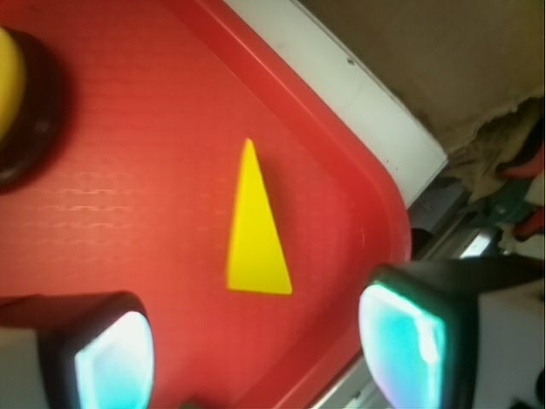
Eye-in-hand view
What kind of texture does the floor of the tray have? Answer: rows of small raised dashes
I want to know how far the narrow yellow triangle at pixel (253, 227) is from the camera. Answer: approx. 110 mm
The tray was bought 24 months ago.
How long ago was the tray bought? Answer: 24 months ago
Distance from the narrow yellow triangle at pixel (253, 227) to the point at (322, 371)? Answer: approx. 76 mm
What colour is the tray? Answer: red
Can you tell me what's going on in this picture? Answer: A slim, pointed, three-sided piece lies flat in a tray, with two glowing gripper fingertips near the bottom of the view.
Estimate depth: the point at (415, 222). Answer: approx. 153 mm
